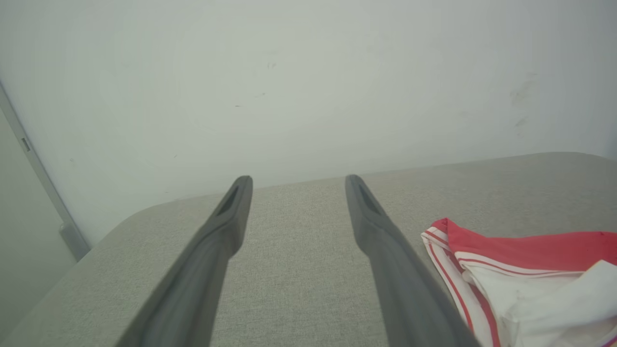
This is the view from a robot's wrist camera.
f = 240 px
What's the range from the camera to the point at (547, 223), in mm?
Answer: approx. 308 mm
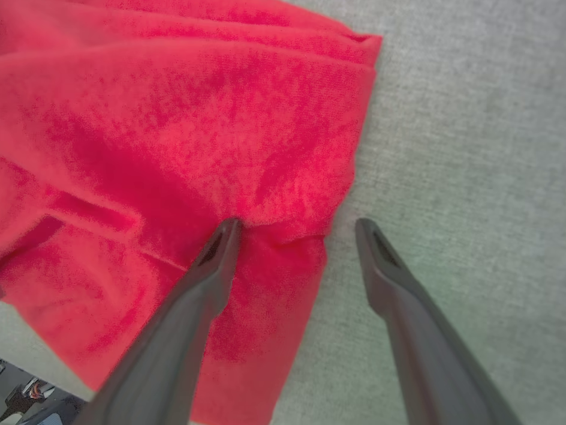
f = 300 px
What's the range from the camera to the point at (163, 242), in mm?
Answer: approx. 110 mm
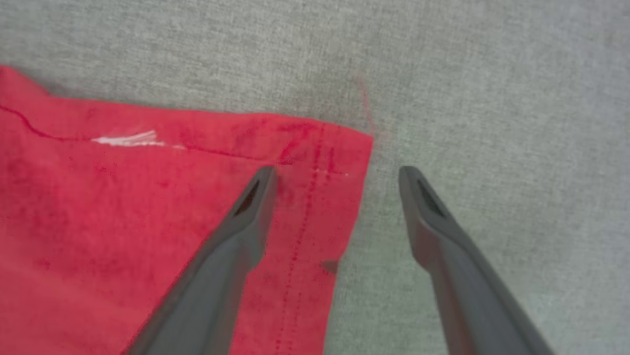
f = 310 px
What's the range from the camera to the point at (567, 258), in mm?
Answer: approx. 137 mm
